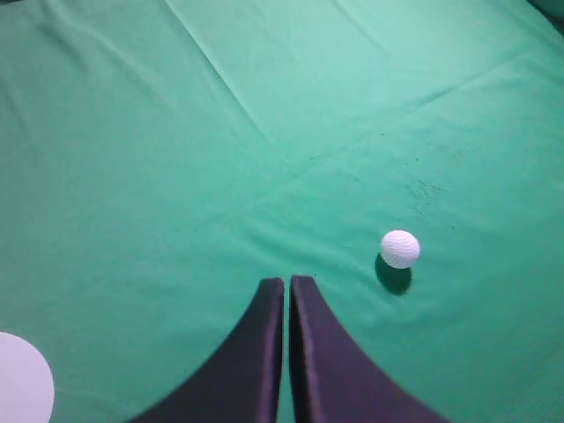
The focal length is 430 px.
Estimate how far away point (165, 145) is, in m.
0.486
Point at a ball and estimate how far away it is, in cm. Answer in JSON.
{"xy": [400, 246], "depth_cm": 45.0}
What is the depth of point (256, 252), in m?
0.450
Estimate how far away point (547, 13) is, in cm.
72.3
